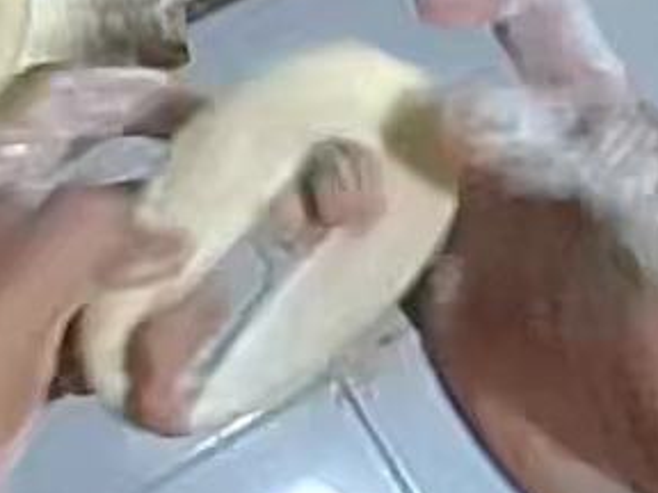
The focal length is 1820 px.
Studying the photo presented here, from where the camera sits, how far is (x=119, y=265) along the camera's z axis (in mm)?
384

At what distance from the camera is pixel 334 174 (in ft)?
1.227

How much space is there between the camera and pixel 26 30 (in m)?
0.572

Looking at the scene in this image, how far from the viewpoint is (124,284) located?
385 millimetres

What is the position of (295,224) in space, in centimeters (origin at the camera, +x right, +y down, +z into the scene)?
(-0.7, -0.4, 37.8)

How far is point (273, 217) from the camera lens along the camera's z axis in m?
0.379

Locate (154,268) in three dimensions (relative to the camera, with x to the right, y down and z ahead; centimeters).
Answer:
(-3.7, 0.5, 38.3)

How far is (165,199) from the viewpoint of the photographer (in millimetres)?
381

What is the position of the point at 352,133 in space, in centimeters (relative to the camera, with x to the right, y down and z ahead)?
(0.5, -2.3, 37.2)

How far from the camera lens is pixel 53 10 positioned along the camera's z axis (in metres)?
0.584

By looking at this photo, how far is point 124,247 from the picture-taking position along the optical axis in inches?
15.10

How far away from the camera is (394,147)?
0.372 m
